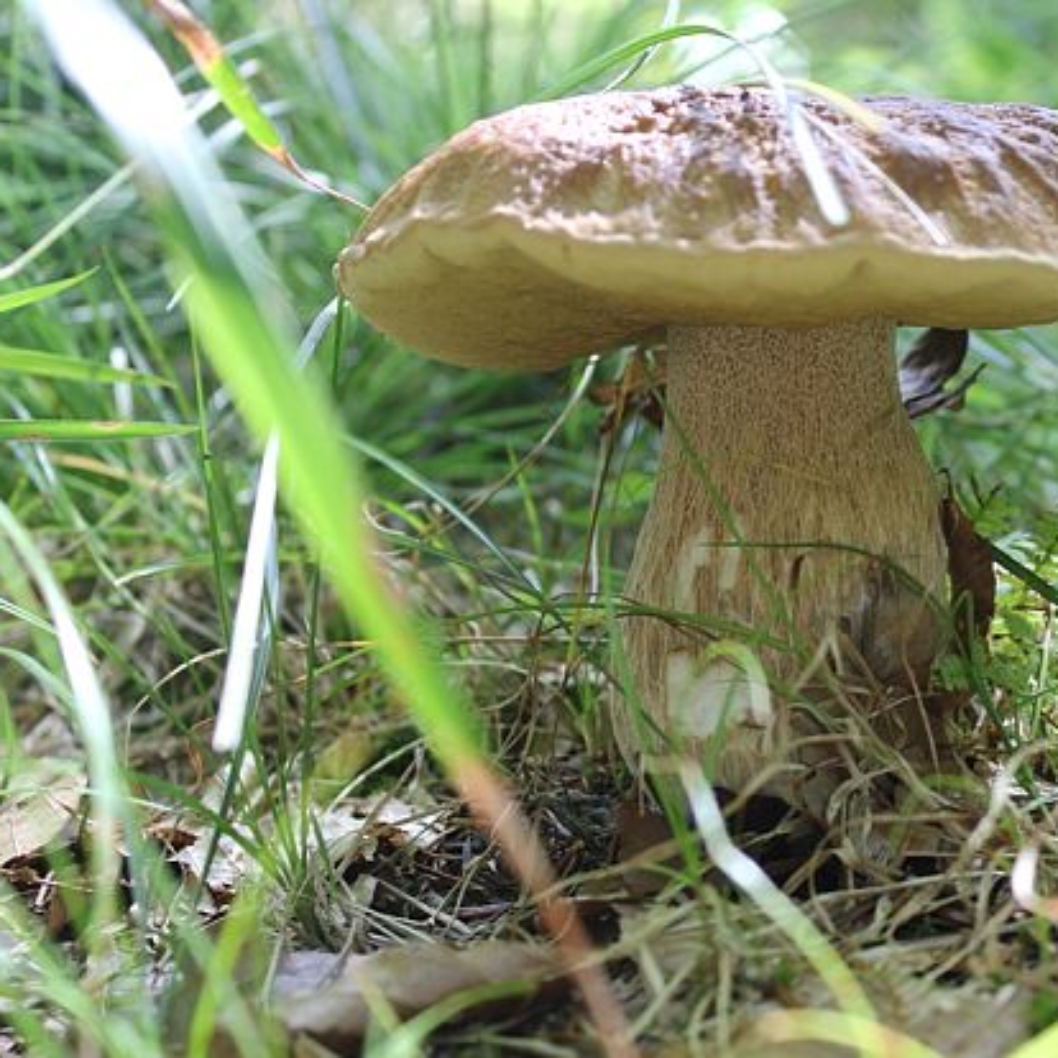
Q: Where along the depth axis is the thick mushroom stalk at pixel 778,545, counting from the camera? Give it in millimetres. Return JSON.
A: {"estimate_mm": 379}
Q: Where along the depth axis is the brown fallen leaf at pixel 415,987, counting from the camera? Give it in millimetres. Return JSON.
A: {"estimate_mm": 323}
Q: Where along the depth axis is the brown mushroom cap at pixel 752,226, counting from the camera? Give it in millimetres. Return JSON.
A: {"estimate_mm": 320}
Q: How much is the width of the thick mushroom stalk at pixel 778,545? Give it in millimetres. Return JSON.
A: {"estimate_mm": 55}
